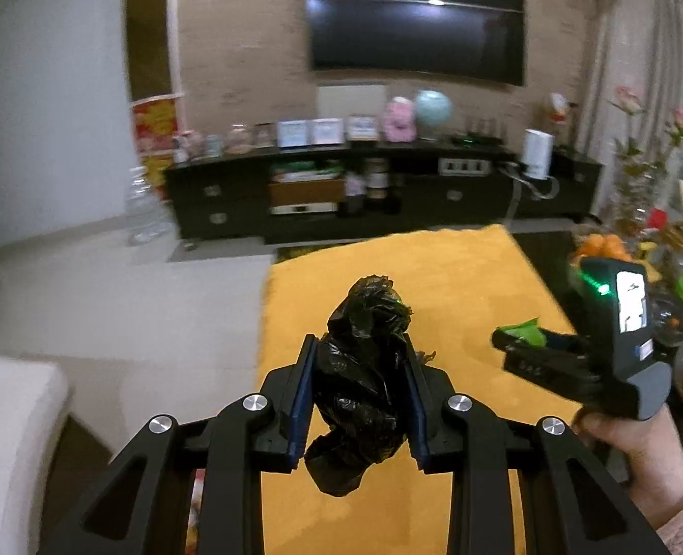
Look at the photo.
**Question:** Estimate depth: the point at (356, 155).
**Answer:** The camera is 49.9 inches from the point at (356, 155).

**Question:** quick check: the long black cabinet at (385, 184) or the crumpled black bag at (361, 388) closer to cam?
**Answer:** The crumpled black bag, it seems.

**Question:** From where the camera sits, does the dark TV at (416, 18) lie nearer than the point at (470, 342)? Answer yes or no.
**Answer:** no

